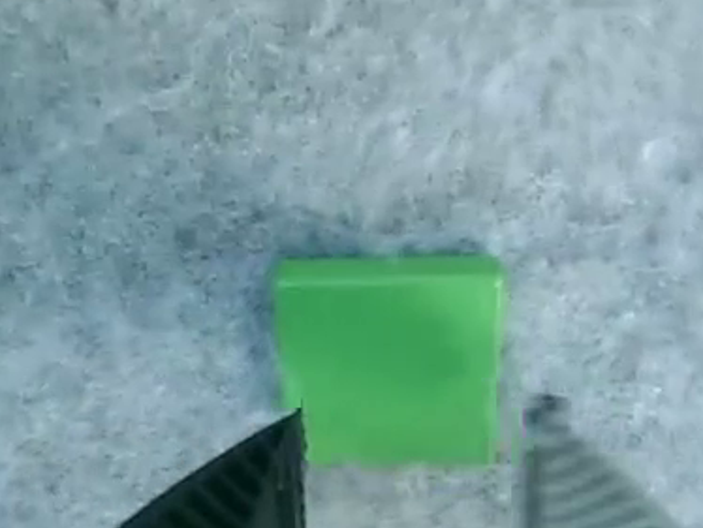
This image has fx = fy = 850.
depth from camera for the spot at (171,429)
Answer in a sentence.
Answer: The spot at (171,429) sits 15.2 centimetres from the camera.
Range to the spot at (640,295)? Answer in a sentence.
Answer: The camera sees the spot at (640,295) at a depth of 13.9 centimetres.
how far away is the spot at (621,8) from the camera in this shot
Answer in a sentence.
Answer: The spot at (621,8) is at a depth of 12.1 centimetres.
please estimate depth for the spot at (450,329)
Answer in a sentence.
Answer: The distance from the camera to the spot at (450,329) is 13.3 centimetres.
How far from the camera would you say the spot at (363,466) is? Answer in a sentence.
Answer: The distance from the camera to the spot at (363,466) is 15.5 centimetres.
